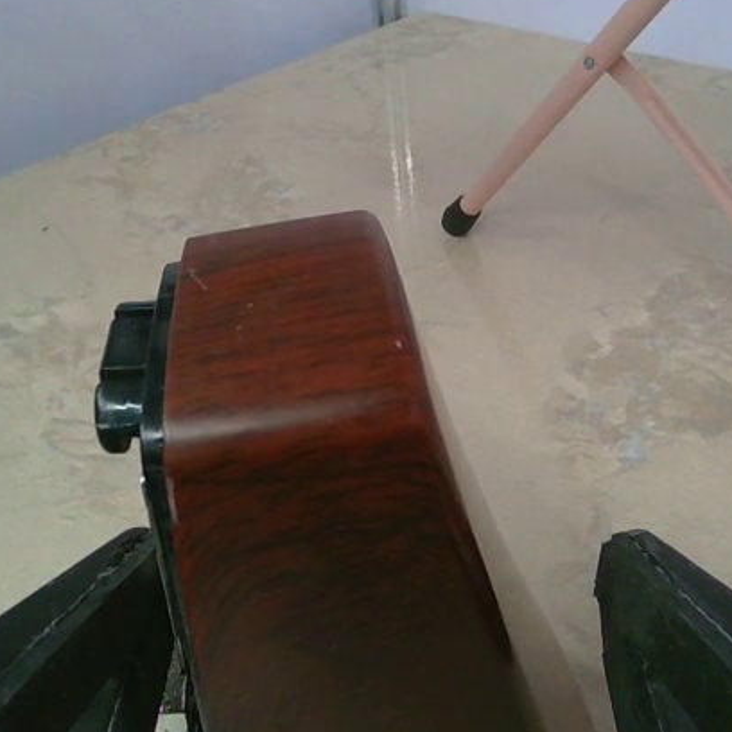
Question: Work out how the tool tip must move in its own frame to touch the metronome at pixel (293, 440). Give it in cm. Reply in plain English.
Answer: To get to the metronome at pixel (293, 440): 0.8 cm to the left, 3.5 cm up and 1.9 cm back.

